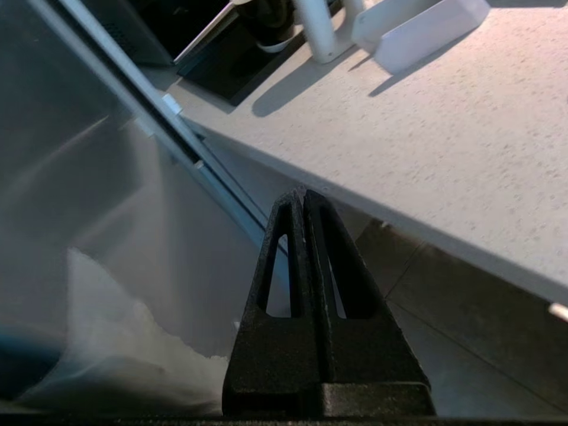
Pixel (x=458, y=175) appears at a camera distance of thirty-eight centimetres.
The speckled countertop @ (x=452, y=154) appears at a camera distance of forty centimetres.
Pixel (x=511, y=406) appears at a camera distance of ninety-one centimetres.
Pixel (x=228, y=210) appears at a camera distance of eighty-three centimetres.
Pixel (x=318, y=165) appears at a camera distance of forty-eight centimetres.
Pixel (x=93, y=47) appears at a camera distance of fifty-seven centimetres.
